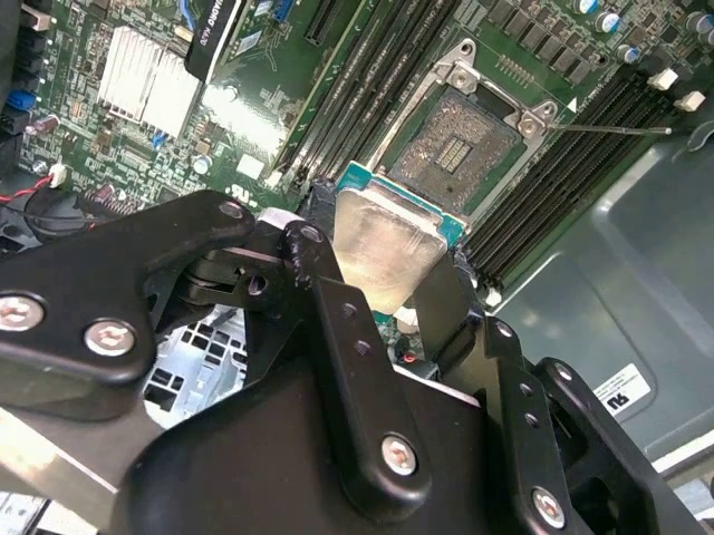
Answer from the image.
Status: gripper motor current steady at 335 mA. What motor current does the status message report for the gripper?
The status message reports a gripper motor current of 335 mA.
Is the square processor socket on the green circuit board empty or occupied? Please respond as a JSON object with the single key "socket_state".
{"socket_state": "empty"}
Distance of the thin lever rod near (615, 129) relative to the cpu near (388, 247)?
17.1 cm
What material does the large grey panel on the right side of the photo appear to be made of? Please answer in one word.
Metal
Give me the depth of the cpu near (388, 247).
14.9 cm
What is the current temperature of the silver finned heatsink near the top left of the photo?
The temperature of the heatsink cannot be determined from the photo.
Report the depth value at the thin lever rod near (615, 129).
23.8 cm
